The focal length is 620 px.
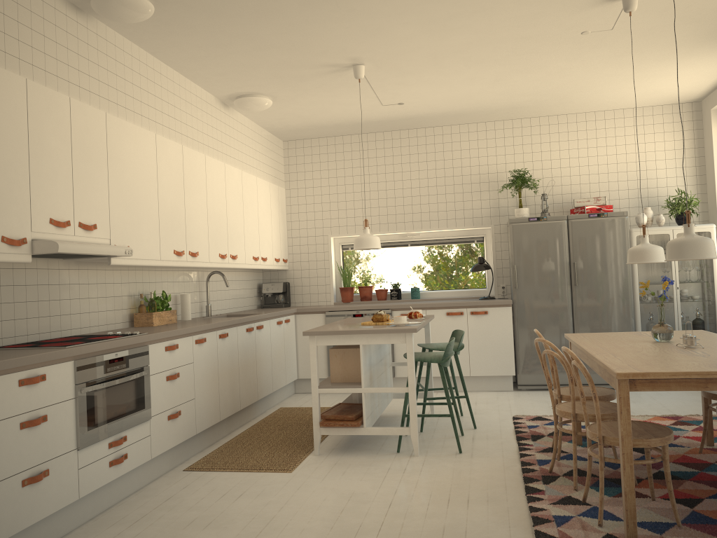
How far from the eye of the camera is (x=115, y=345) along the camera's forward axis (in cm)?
343

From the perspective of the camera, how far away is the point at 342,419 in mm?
4307

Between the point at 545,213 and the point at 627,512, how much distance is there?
412 centimetres

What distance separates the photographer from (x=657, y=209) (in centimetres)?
654

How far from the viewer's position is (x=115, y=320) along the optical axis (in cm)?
445

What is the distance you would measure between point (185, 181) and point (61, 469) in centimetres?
250

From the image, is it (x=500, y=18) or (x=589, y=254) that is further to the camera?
(x=589, y=254)

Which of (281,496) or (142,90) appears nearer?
(281,496)

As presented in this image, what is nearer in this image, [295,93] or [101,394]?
[101,394]

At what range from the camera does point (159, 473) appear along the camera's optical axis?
3.98 m

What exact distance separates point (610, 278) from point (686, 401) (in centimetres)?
132

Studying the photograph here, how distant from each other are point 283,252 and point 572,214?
318cm

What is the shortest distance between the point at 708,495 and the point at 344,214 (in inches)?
190

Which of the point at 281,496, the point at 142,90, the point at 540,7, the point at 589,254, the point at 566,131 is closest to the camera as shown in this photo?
the point at 281,496

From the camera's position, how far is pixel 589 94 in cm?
604

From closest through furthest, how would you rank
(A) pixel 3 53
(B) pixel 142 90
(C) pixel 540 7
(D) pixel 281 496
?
(A) pixel 3 53
(D) pixel 281 496
(C) pixel 540 7
(B) pixel 142 90

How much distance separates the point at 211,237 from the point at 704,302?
4.71 metres

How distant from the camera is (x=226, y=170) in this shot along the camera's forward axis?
18.7ft

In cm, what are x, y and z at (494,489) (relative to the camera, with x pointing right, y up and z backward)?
(76, -126, -347)

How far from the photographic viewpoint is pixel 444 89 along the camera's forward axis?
18.5ft

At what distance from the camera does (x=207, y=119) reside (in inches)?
211

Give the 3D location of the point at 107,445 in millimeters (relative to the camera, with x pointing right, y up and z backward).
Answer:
(-1361, -979, -3366)

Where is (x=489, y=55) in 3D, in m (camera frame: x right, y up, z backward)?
(1.02, 1.62, -4.83)
